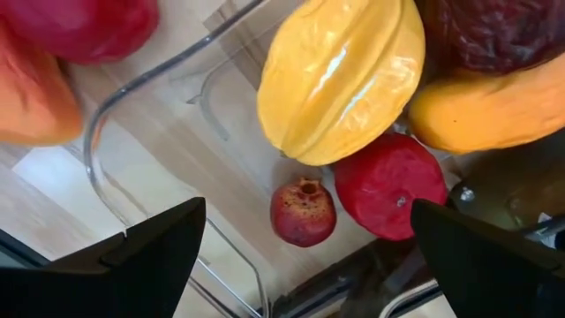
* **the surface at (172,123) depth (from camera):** 20 cm
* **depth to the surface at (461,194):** 20 cm
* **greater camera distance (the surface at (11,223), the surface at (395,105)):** The surface at (11,223)
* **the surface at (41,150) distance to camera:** 20 cm
